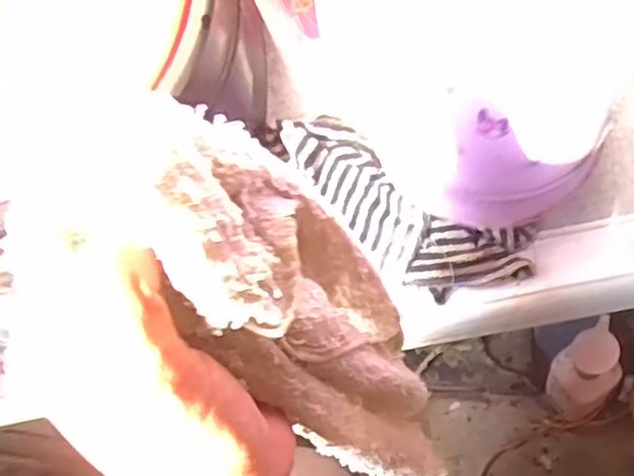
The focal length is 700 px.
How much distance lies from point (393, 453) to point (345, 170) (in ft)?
0.784

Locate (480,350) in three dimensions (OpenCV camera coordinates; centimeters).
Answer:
(19.3, 13.3, 80.4)

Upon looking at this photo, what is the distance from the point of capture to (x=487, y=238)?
0.513m

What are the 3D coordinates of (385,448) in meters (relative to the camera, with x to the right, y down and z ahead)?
(0.036, 0.114, 0.367)

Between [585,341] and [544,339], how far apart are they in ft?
0.611

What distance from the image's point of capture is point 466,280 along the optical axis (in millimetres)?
503

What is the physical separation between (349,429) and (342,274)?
76 millimetres

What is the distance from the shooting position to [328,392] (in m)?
0.292

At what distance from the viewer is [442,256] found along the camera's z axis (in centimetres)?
50.7

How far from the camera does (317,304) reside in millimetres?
282

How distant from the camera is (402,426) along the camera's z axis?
0.382 meters

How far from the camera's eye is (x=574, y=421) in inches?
32.34

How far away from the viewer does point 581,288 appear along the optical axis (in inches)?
19.51

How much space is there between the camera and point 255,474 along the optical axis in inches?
9.03

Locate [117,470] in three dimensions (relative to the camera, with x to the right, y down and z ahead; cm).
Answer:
(-6.2, 7.5, 23.2)

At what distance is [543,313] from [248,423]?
0.330 m

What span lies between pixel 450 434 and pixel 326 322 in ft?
2.106

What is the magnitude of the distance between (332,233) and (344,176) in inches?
9.21
